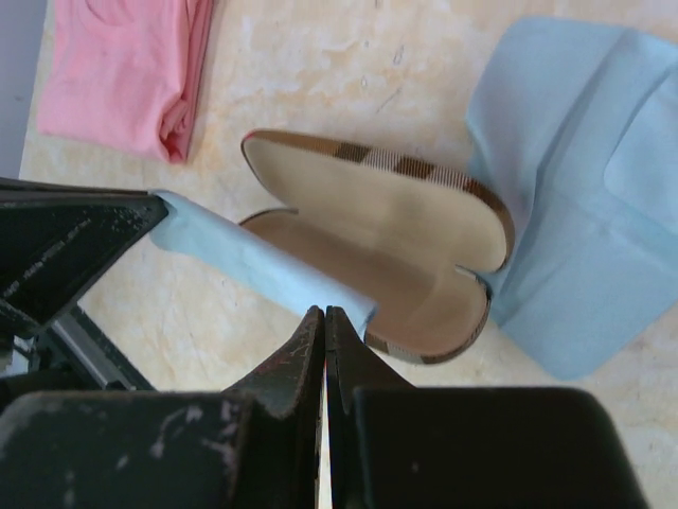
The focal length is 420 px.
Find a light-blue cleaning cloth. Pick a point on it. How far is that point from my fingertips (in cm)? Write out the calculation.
Where the fingertips would meet: pixel (328, 314), depth ≈ 14.9 cm
Light-blue cleaning cloth: pixel (573, 111), depth ≈ 18.6 cm
Forward = object depth − fingertip depth = 18.6 − 14.9 = 3.7 cm
Right of the fingertips ≈ 11.0 cm
Down from the fingertips ≈ -8.6 cm
Straight-line distance = √(forward² + right² + down²) = √(3.7² + 11.0² + (-8.6)²) = 14.4 cm
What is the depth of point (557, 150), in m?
0.189
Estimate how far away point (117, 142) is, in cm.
36.0
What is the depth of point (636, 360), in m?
0.174
